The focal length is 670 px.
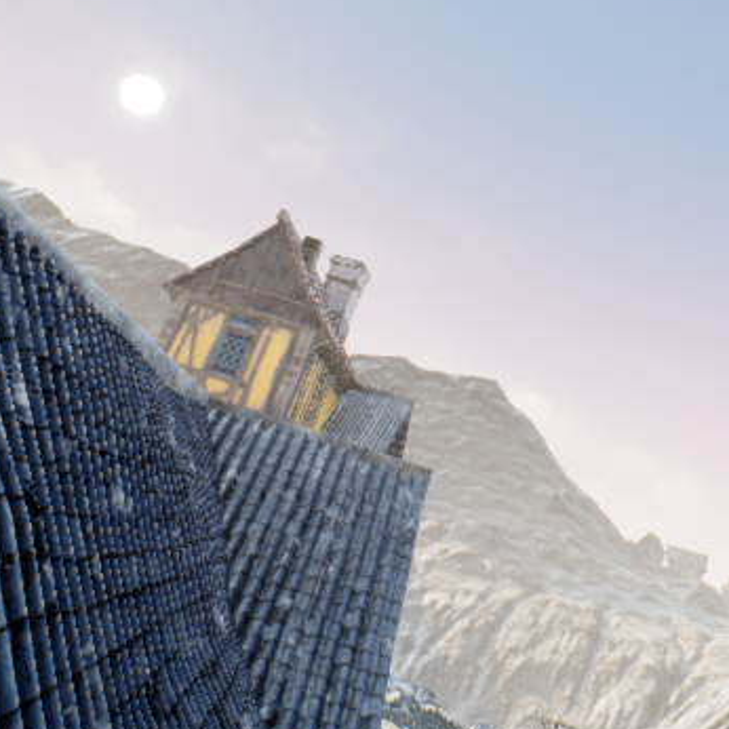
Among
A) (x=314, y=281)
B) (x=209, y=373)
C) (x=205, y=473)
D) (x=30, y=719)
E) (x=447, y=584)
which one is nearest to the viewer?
(x=30, y=719)

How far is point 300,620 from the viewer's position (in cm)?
747

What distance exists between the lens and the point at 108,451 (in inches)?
174

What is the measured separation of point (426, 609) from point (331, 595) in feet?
218

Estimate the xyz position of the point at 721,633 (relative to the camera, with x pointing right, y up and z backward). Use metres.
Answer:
(42.26, -31.33, -78.28)

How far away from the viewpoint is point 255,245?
2050cm

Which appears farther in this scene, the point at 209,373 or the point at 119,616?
the point at 209,373

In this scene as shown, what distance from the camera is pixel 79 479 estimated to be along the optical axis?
145 inches

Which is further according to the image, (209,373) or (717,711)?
(717,711)

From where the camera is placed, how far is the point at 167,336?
65.5 feet

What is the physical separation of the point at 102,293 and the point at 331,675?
4374 millimetres

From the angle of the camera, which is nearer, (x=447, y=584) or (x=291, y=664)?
(x=291, y=664)

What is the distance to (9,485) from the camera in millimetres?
2758

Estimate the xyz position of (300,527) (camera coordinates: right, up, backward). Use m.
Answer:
(-0.64, -1.80, -8.26)

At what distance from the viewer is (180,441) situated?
6.72m

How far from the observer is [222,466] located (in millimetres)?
8653

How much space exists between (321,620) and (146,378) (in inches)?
127

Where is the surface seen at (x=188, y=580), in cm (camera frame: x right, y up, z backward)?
(-123, -155, -558)

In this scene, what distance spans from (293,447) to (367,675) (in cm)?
293

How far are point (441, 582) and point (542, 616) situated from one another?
11461 mm

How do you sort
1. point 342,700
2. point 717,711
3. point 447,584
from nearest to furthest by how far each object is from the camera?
point 342,700 → point 717,711 → point 447,584

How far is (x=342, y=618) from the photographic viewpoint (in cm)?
758

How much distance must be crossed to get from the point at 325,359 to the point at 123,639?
17.4 metres
